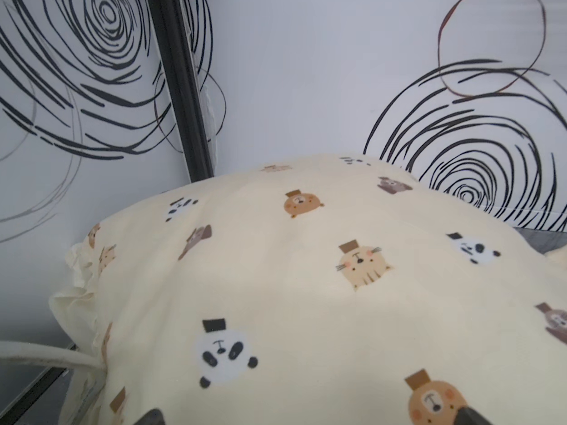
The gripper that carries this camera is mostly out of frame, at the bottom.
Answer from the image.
Query: how far sideways is the fabric seen at (x=316, y=304) from the tool tip
Reply in plain English.
Result: 0.003 m right to line up with the fabric seen at (x=316, y=304).
Query: how far till the fingertips are even with the fabric seen at (x=316, y=304)
Tell me briefly.
Result: Still 0.063 m.
